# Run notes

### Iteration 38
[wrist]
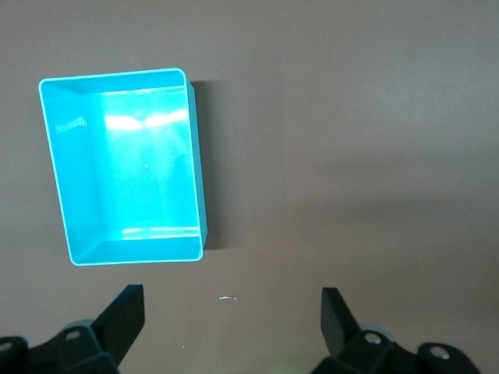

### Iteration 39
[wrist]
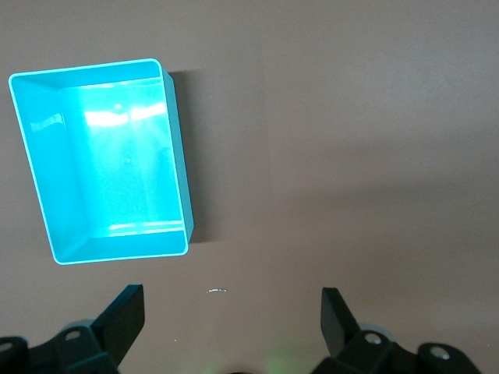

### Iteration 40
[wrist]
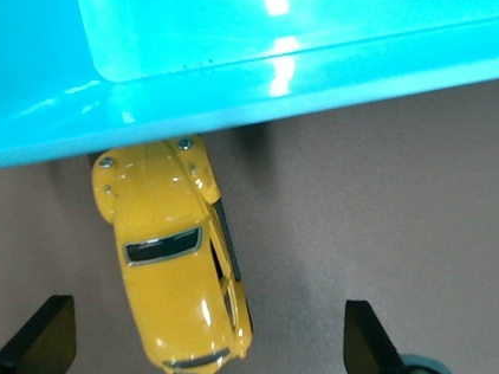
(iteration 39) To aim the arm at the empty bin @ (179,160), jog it 120 millimetres to the left and 82 millimetres up.
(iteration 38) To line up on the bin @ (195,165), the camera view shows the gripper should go up.
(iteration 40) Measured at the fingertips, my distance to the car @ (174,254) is 28 millimetres.
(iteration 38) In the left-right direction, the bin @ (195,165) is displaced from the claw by 89 millimetres to the left.
